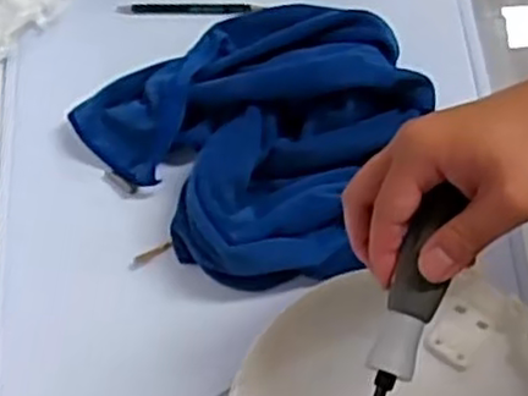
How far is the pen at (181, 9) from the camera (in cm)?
73.5
